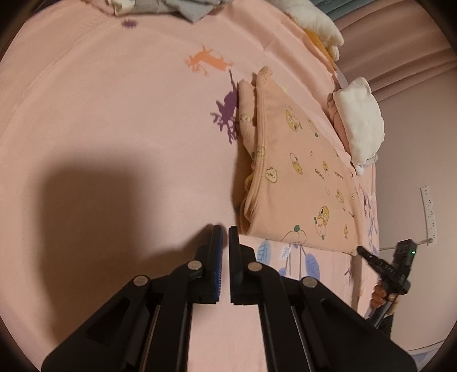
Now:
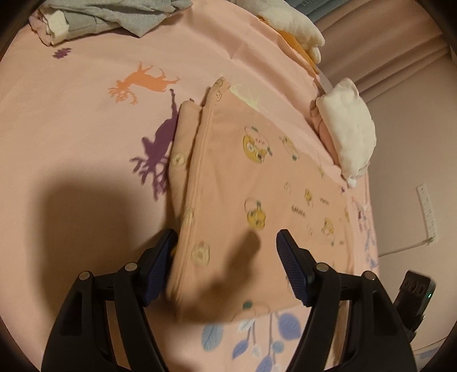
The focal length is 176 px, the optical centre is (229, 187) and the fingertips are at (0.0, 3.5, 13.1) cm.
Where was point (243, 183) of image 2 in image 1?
[287, 142]
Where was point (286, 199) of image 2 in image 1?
[311, 162]
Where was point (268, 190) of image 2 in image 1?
[300, 152]
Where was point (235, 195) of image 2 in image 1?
[283, 148]
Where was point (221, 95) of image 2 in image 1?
[266, 80]
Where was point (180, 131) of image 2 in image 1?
[243, 100]
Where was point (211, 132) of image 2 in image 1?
[266, 104]
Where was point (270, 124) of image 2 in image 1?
[298, 107]
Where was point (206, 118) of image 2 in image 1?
[261, 94]
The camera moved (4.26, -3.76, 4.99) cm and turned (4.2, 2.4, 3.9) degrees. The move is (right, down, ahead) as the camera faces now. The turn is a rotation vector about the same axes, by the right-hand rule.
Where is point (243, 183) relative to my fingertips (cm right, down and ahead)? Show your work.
Match in image 1: (287, 142)
Lens distortion: too large to triangulate
Depth ≈ 15.0 cm
Right of the camera = (x − centre x) × depth ÷ focal length = (243 − 229) × 15.0 ÷ 176 = 1.2 cm
Down from the camera = (y − centre y) × depth ÷ focal length = (183 − 187) × 15.0 ÷ 176 = -0.3 cm
Offset = (right, down, depth) − fingertips = (1.2, -0.3, 15.0) − (0.0, 3.5, 13.1) = (1.2, -3.8, 1.9) cm
Would closing now pinch that exact spot? no
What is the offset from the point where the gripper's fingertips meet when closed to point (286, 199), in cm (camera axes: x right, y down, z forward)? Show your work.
Match in image 1: (311, 162)
Lens distortion: too large to triangulate
Depth ≈ 18.8 cm
Right of the camera ≈ 6.4 cm
Down from the camera ≈ 1.3 cm
Offset = (right, down, depth) − fingertips = (6.4, 1.3, 18.8) − (0.0, 3.5, 13.1) = (6.4, -2.2, 5.7) cm
Would closing now pinch that exact spot? no
